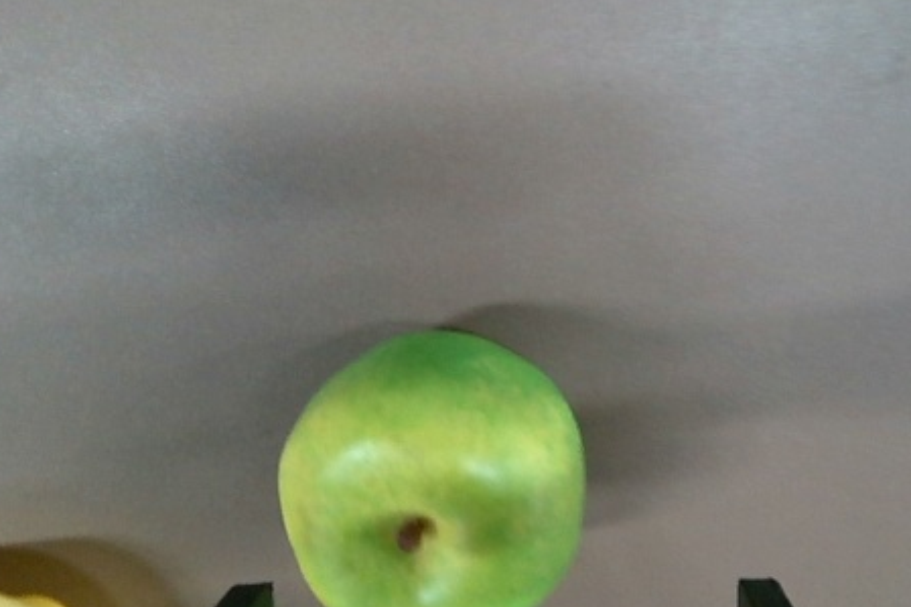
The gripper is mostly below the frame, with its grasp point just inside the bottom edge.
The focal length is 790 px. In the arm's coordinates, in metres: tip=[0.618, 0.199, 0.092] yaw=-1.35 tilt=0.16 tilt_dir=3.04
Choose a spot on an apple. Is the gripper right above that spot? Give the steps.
Apple: pixel (435, 463)
Going straight down, the gripper lands at: (518, 525)
Gap right in the image ≈ -0.020 m
Gap up in the image ≈ 0.018 m
Image right, in the arm's axes = (cos(yaw), sin(yaw)) = (cos(-1.35), sin(-1.35)) = (0.219, -0.976)
Image up, in the arm's axes = (-sin(yaw), cos(yaw)) = (0.976, 0.219)
Move = gap right × image right + gap up × image up = -0.020 × (0.219, -0.976) + 0.018 × (0.976, 0.219) = (0.013, 0.023) m
New position = tip + move = (0.618, 0.199) + (0.013, 0.023) = (0.631, 0.222) m
Distance to move = √(0.013² + 0.023²) = 0.026 m
Lined up (within 0.02 m)? 0.026 ≥ 0.02, so no
